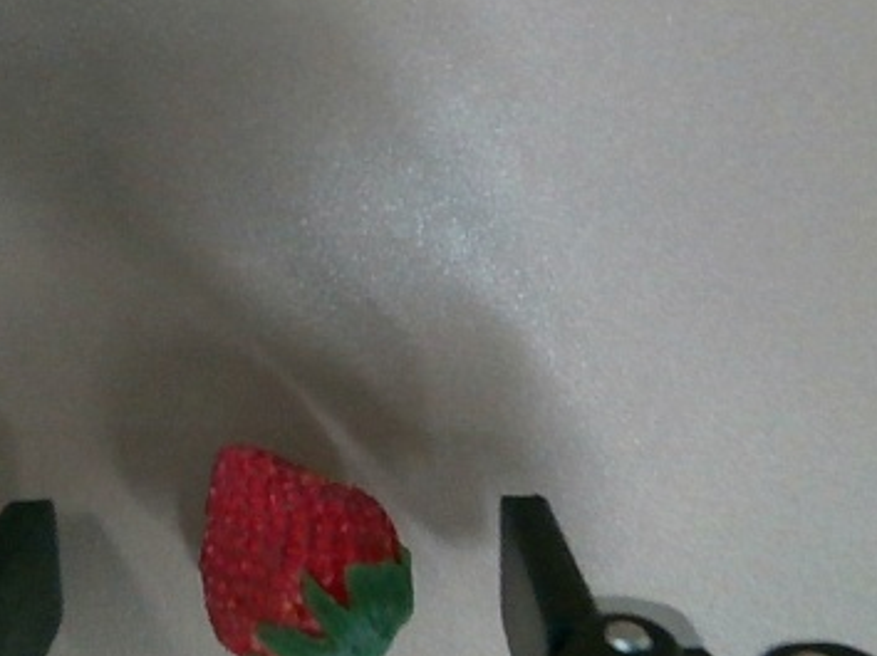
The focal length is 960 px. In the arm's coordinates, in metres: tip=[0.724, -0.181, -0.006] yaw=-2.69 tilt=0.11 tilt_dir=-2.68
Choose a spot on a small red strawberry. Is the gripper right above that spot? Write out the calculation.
Small red strawberry: pixel (305, 575)
Spot straight below the gripper: (280, 550)
Error right in the picture ≈ 0.002 m
Error up in the picture ≈ 0.011 m, ignoring height (the point only appears below the landing spot because of the viewpoint)
Picture right, in the arm's axes = (cos(yaw), sin(yaw)) = (cos(-2.69), sin(-2.69)) = (-0.900, -0.436)
Picture up, in the arm's axes = (-sin(yaw), cos(yaw)) = (0.436, -0.900)
Move = error right × picture right + error up × picture up = 0.002 × (-0.900, -0.436) + 0.011 × (0.436, -0.900) = (0.003, -0.011) m
Target = tip + move = (0.724, -0.181) + (0.003, -0.011) = (0.727, -0.192) m
Length of the move = √(0.003² + (-0.011)²) = 0.011 m
Lined up (within 0.02 m)? 0.011 < 0.02, so yes
